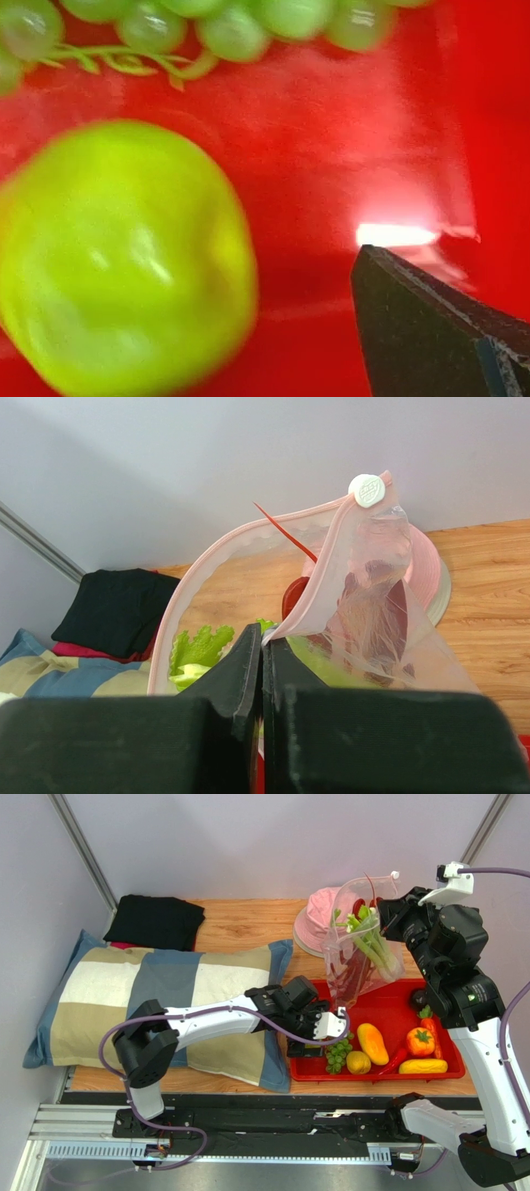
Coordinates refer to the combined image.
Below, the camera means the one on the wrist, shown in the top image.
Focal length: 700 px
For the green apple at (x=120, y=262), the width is 68 mm.
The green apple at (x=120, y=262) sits 158 mm from the camera.
